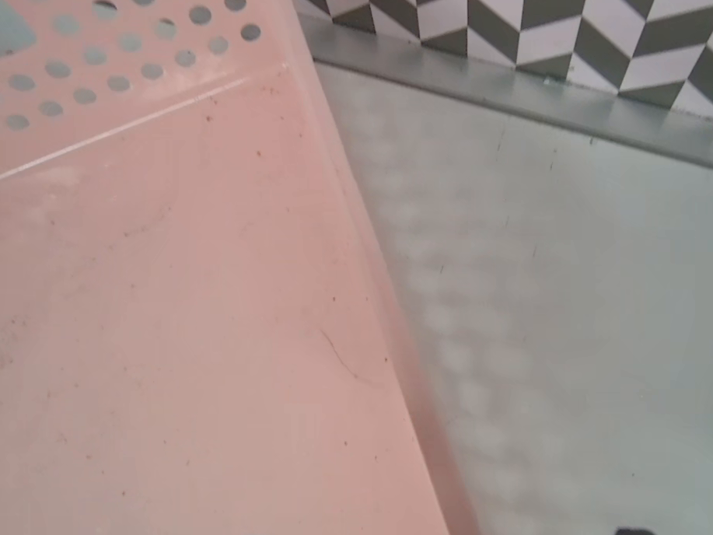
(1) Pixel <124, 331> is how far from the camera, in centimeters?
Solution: About 22.2 centimeters.
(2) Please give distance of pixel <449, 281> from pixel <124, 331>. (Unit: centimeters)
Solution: About 13.4 centimeters.
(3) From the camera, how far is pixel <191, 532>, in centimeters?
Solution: About 19.4 centimeters.
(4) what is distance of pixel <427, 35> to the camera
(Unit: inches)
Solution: About 10.0 inches.
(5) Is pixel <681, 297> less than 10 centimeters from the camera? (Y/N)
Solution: N.
